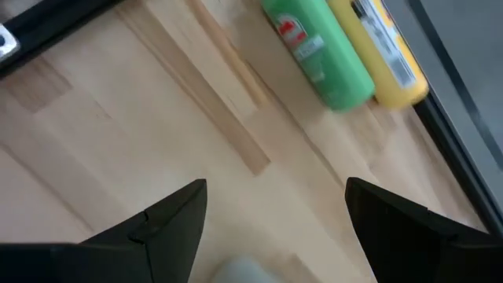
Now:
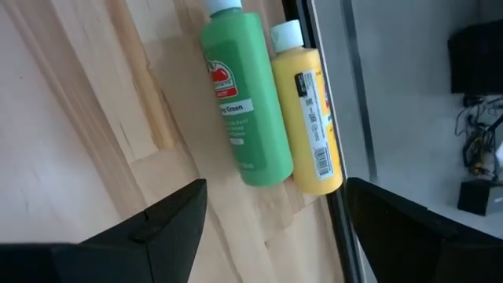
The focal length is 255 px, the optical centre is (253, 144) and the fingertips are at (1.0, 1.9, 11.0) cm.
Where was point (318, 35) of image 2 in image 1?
out of view
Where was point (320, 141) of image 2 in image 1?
[393, 53]
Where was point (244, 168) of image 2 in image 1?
[331, 98]
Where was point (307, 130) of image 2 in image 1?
[377, 47]
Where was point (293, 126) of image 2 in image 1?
[362, 48]
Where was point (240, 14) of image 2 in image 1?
out of view
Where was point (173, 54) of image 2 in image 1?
[244, 28]
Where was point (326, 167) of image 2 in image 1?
[406, 74]
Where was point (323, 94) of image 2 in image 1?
[382, 9]
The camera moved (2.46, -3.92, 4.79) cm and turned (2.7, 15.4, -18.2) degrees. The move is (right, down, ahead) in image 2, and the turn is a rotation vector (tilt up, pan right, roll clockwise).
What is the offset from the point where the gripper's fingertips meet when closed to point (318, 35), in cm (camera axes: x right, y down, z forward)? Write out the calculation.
In image 1: out of view, so can't triangulate
Estimated depth: about 26.5 cm
Right of the camera = (x - centre x) * depth / focal length = (318 - 253) * 26.5 / 255 = 6.8 cm
Down from the camera = (y - centre y) * depth / focal length = (35 - 144) * 26.5 / 255 = -11.3 cm
From the fingertips = (right, down, depth) - fingertips = (6.8, -11.3, 26.5) - (1.0, 1.9, 11.0) = (5.8, -13.2, 15.5) cm
Is that point where the fingertips would close? no
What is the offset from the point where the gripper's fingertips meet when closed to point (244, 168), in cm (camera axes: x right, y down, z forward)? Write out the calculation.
In image 1: (331, 98)
Lens distortion: small
Without the rotation = (331, 98) rotated by (-2.7, -15.4, 18.2) degrees = (269, 127)
Shift in y = 127 - 168 = -41 px
Pixels from centre = 127 - 144 = -17 px
Depth = (focal length * move down - pixels from centre * move ahead) / shift = (255 * (-3.92) - (-17) * 4.79) / (-41) = (-999.6 - (-81.43)) / (-41) = -918.17 / (-41) = 22.4 cm
Right of the camera = (x - centre x) * depth / focal length = (244 - 253) * 22.4 / 255 = -0.8 cm
Down from the camera = (y - centre y) * depth / focal length = (168 - 144) * 22.4 / 255 = 2.1 cm
From the fingertips = (right, down, depth) - fingertips = (-0.8, 2.1, 22.4) - (1.0, 1.9, 11.0) = (-1.8, 0.2, 11.4) cm
Is that point where the fingertips would close? no
